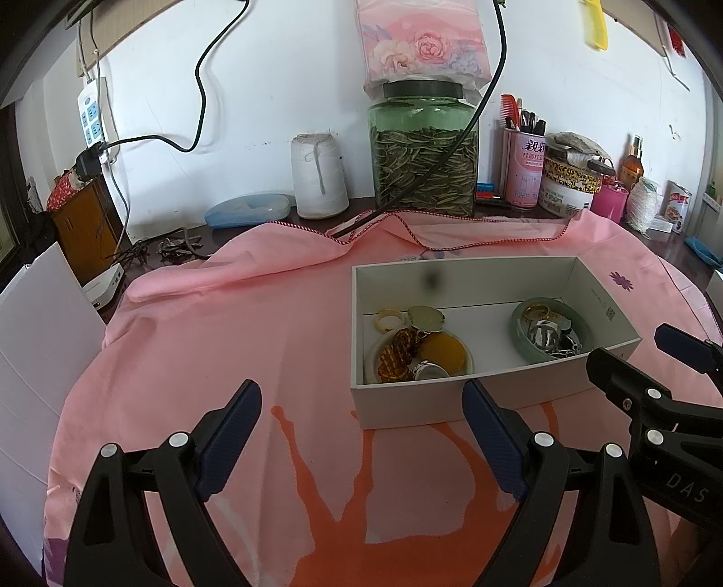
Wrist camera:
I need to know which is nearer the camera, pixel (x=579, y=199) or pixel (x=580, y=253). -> Pixel (x=580, y=253)
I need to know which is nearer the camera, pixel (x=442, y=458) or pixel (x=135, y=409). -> Pixel (x=442, y=458)
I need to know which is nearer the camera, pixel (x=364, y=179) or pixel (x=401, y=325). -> Pixel (x=401, y=325)
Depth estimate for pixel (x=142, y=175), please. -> 352 mm
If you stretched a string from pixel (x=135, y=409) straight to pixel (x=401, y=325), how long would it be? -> 225 mm
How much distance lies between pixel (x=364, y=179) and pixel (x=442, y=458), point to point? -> 383 mm
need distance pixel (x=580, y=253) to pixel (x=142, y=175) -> 701 mm
